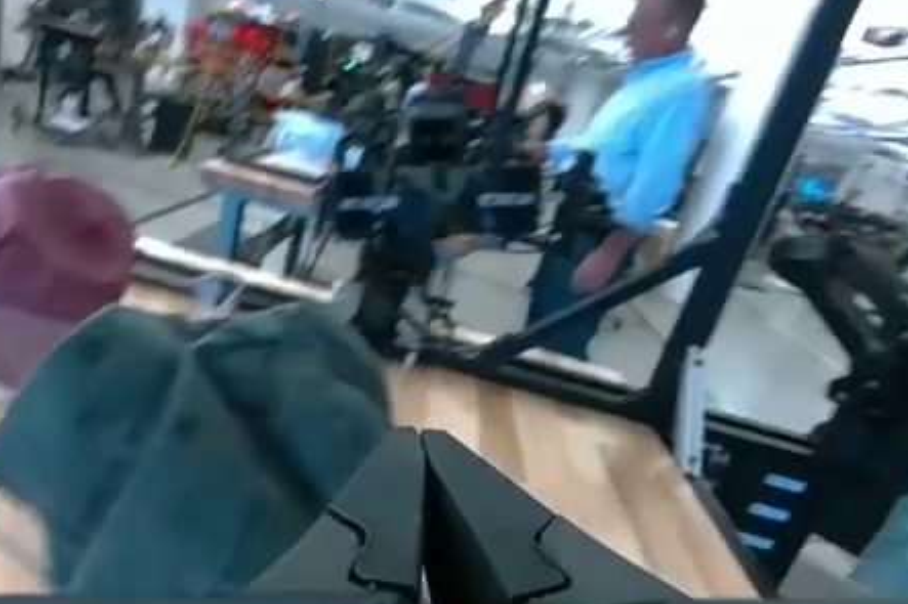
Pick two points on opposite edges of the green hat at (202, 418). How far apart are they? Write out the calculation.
Real size ≈ 15.8 cm
Endpoints: (48, 573), (316, 305)
Size in the image = √((316 - 48)² + (573 - 305)²) = 379 px
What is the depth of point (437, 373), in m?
0.80
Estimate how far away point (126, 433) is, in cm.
24.9
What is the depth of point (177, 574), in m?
0.24
